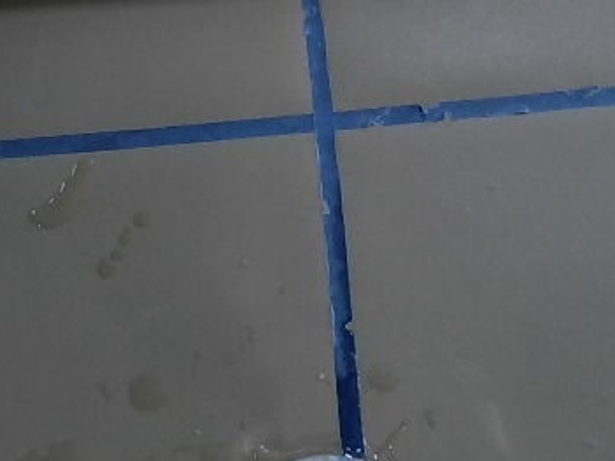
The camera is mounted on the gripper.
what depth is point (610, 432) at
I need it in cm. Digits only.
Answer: 37.4
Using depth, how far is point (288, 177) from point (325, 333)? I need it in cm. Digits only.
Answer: 7.9
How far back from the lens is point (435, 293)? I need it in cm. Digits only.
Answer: 38.9
